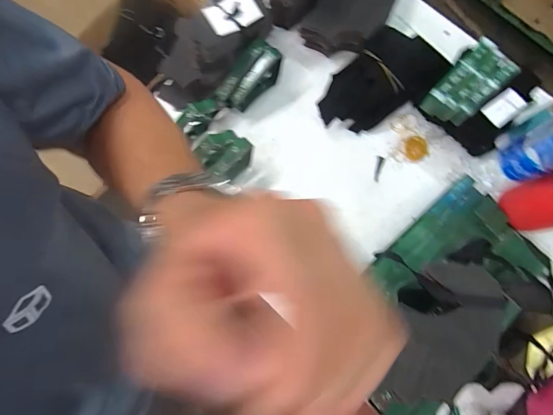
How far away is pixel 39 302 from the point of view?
22.2cm

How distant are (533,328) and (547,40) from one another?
5.739 feet

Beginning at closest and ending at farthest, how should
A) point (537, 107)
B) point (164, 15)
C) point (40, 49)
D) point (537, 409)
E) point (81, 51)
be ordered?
1. point (40, 49)
2. point (81, 51)
3. point (537, 409)
4. point (537, 107)
5. point (164, 15)

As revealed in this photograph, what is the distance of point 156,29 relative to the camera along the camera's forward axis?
1.444m

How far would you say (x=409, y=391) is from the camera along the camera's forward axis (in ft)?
1.693

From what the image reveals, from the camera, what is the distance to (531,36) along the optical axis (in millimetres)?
1753

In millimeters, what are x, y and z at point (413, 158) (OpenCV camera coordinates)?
(344, -124, 841)

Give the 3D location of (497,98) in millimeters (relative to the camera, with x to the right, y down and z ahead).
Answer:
(485, -239, 731)

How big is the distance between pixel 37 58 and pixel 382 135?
2.499ft

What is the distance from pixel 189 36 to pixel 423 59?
0.569m

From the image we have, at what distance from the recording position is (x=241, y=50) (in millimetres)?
749

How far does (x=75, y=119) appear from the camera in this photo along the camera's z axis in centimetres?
27.0

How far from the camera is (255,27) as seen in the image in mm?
718

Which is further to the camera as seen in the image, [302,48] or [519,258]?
[302,48]

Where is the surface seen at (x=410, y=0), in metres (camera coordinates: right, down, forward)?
(0.377, -0.579, 0.937)

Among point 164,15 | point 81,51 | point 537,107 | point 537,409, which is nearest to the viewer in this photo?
point 81,51

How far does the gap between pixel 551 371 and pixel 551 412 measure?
0.265 ft

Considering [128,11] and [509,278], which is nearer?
[509,278]

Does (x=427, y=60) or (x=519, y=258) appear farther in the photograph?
(x=427, y=60)

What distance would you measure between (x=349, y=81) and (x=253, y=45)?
0.807 ft

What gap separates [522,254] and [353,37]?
2.135 feet

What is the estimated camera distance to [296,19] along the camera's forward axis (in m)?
0.899

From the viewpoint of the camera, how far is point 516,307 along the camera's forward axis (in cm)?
68.9
